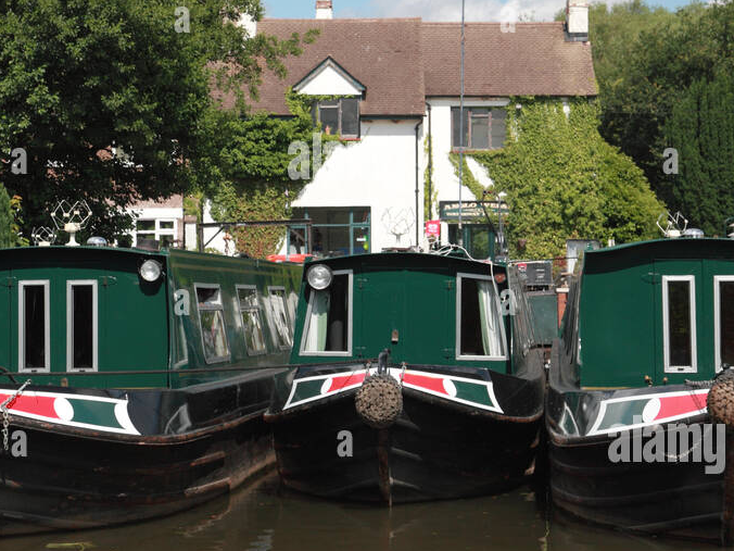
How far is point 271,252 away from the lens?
4056 centimetres

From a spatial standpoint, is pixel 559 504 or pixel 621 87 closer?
pixel 559 504

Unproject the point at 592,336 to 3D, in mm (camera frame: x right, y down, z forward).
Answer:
(2126, 571, 12358)

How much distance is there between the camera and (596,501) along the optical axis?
11706 millimetres

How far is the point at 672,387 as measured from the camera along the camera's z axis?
1153 centimetres

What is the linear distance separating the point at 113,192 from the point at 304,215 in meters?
15.2

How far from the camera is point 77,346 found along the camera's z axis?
1279 cm

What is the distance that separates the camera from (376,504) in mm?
13175

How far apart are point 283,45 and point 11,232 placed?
1198 centimetres

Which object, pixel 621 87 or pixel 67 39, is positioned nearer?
pixel 67 39

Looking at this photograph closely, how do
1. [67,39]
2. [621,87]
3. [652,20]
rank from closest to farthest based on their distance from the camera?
[67,39]
[621,87]
[652,20]

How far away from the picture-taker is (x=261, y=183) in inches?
1645

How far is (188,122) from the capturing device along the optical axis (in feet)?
89.1

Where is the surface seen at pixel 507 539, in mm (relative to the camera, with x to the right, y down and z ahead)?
(1268, 2378, 11900)

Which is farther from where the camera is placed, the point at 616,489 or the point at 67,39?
the point at 67,39

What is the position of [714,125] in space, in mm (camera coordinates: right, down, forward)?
(12060, -5197, 45093)

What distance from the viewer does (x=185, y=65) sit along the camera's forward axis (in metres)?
26.0

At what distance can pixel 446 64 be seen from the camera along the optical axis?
43757 millimetres

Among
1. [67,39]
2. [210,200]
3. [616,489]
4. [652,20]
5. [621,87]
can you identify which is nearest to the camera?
[616,489]

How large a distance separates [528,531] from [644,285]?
8.30 ft

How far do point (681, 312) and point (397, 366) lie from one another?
2.87 meters

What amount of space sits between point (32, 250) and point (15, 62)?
1246 centimetres

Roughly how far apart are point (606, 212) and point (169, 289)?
31463 mm
